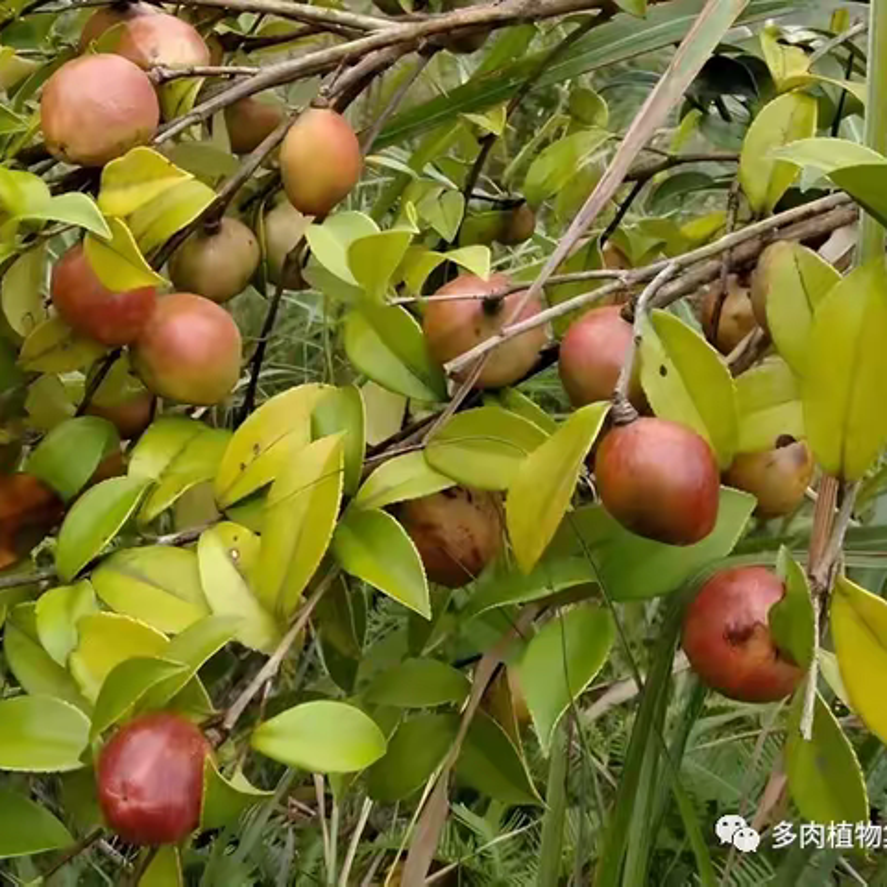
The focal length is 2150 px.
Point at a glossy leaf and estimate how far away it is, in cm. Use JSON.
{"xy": [298, 525], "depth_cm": 67.2}
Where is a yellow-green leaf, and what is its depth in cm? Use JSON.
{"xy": [549, 485], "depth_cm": 64.7}
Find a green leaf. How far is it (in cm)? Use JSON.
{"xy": [649, 557], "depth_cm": 71.2}
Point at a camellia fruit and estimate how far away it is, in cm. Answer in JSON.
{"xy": [152, 778], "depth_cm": 61.6}
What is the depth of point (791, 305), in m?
0.681
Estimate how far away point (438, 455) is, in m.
0.705
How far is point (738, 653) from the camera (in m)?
0.664
